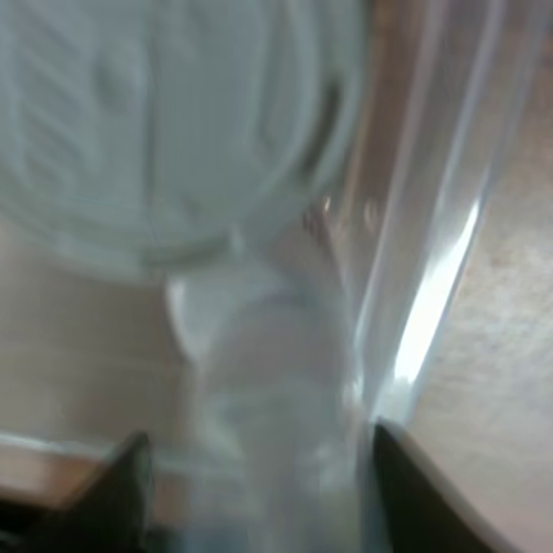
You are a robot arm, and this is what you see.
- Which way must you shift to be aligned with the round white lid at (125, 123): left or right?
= left
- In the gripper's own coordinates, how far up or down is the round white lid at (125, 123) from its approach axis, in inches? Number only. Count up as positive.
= 1.8
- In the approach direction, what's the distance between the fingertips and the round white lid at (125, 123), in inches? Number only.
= 4.7
